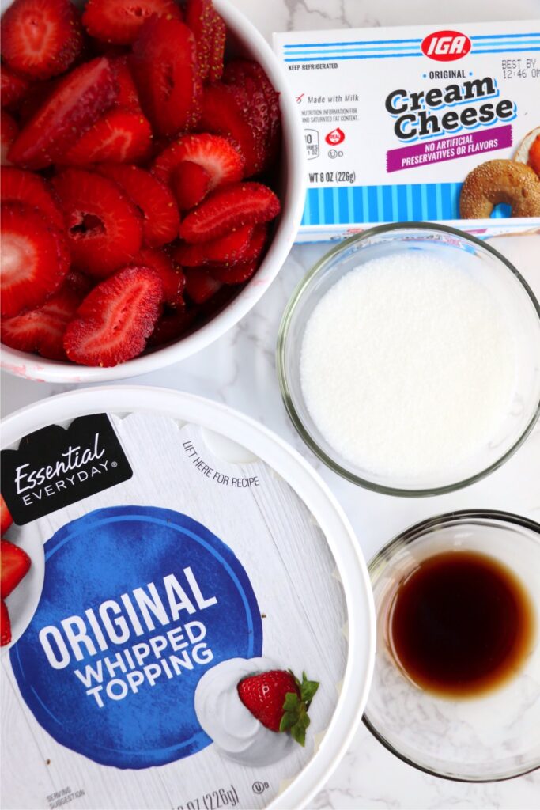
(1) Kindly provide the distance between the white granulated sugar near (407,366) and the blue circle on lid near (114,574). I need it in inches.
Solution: 4.4 inches.
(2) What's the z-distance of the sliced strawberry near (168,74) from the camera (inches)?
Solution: 11.3 inches.
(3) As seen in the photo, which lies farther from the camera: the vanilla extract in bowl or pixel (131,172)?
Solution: The vanilla extract in bowl.
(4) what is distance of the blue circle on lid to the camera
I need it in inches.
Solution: 13.3 inches.
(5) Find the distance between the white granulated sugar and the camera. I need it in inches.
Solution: 14.2 inches.
